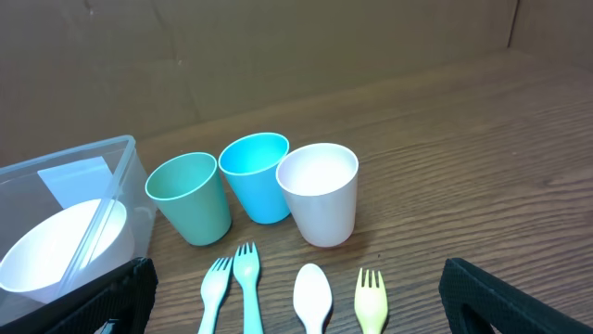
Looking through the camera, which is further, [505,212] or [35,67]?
[35,67]

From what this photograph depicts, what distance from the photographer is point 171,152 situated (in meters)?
0.53

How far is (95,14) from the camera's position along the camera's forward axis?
1.585 ft

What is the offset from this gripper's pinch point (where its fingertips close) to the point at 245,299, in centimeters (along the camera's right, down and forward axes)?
(-4.3, 8.4, 17.1)

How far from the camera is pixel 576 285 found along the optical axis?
229mm

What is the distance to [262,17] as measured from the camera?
52.7 cm

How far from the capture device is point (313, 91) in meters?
0.62

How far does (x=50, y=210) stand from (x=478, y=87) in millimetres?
684

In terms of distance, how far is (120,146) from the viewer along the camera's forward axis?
1.206 ft

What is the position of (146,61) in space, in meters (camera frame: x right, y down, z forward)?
(-0.264, -0.186, 0.536)

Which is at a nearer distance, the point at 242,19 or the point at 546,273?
the point at 546,273

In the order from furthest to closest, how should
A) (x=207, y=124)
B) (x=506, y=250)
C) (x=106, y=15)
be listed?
(x=207, y=124) → (x=106, y=15) → (x=506, y=250)

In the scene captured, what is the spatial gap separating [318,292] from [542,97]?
463 millimetres

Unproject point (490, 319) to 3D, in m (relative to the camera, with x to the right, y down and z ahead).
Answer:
(0.047, 0.037, 0.071)

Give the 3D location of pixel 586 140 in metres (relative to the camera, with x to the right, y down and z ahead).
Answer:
(0.354, -0.030, 0.359)

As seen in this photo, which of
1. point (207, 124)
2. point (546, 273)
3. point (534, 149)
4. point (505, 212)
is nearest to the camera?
point (546, 273)

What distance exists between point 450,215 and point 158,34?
524 mm

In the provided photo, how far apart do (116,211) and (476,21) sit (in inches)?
27.88

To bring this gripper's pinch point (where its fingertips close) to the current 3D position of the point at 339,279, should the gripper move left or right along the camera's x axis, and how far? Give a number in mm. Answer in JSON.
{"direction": "right", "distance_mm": 42}

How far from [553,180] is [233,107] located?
0.51 meters

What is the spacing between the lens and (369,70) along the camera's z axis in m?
0.61

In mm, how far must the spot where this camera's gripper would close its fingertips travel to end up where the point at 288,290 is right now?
194

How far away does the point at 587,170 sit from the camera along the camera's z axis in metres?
0.32

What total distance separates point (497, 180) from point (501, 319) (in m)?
0.32

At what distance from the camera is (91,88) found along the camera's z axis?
0.54 meters

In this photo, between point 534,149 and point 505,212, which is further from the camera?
point 534,149

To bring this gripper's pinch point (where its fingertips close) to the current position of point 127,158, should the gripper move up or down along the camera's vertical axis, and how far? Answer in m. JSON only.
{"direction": "up", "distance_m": 0.043}
